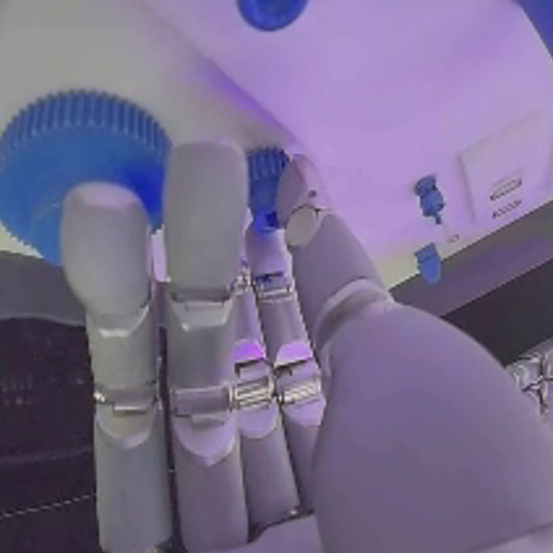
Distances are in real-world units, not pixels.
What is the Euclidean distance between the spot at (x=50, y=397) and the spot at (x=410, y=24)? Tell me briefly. About 71.0 centimeters, straight-line.
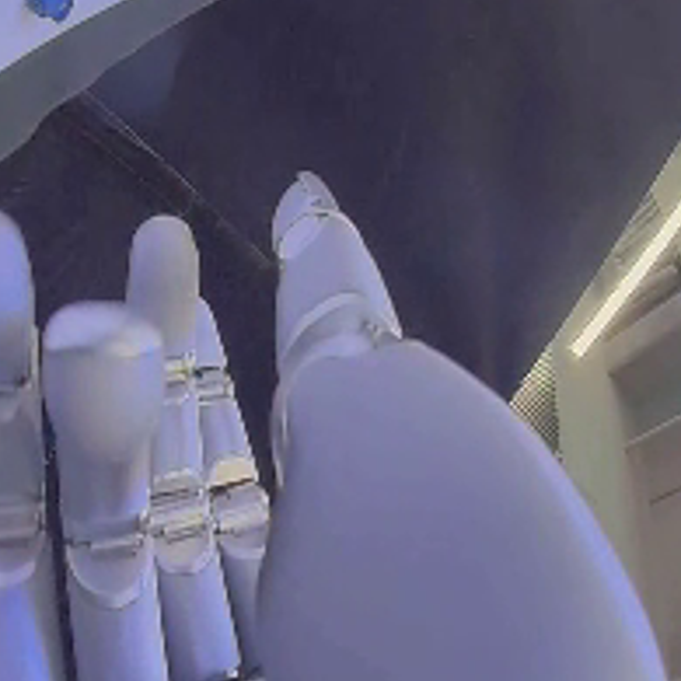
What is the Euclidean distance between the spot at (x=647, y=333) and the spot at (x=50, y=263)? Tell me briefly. About 305.9 centimeters, straight-line.
